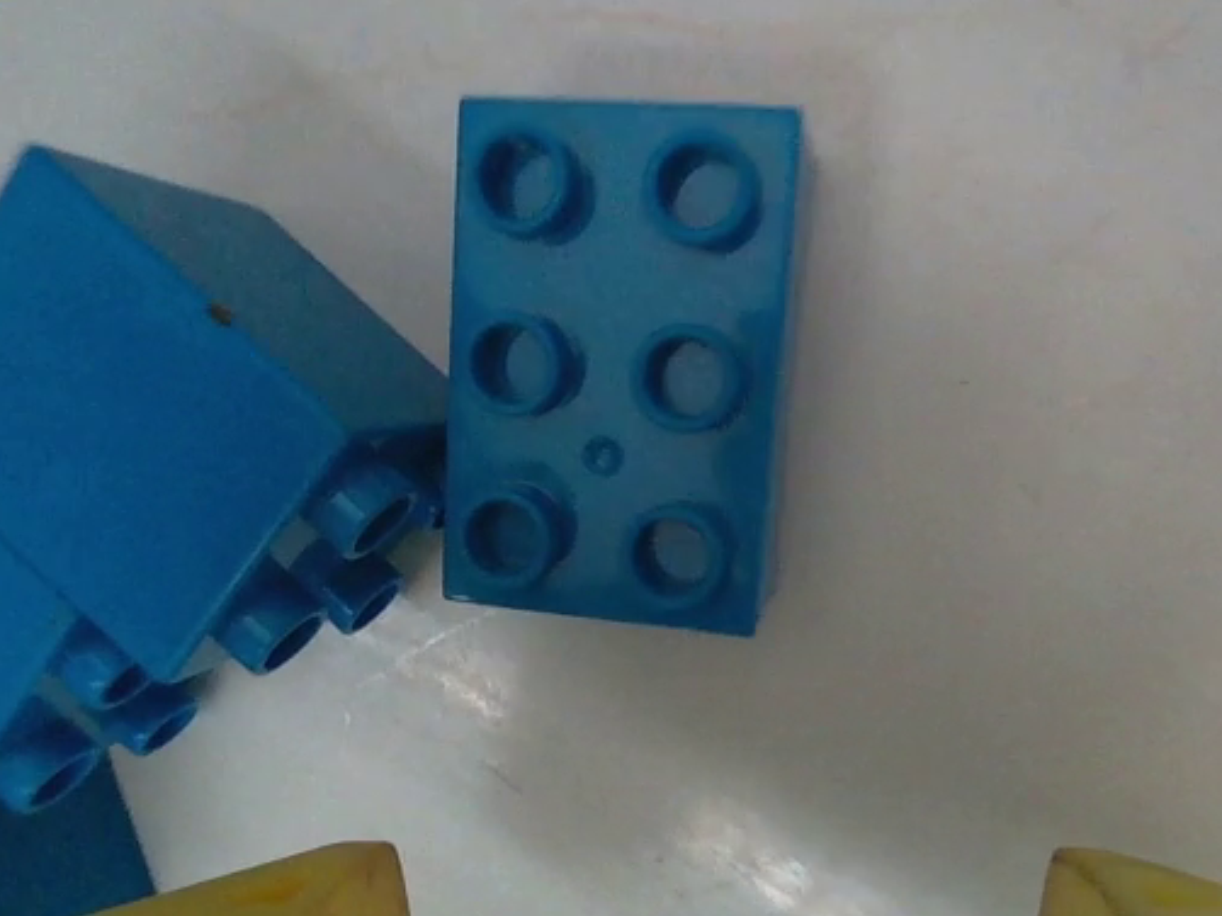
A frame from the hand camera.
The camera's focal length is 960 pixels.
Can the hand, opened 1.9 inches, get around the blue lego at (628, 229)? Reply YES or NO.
YES
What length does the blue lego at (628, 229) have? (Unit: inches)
1.8 inches
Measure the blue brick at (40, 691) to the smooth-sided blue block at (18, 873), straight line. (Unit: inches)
1.3 inches
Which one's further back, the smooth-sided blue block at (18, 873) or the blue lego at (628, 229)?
the smooth-sided blue block
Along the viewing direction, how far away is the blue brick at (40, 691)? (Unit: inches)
3.7 inches
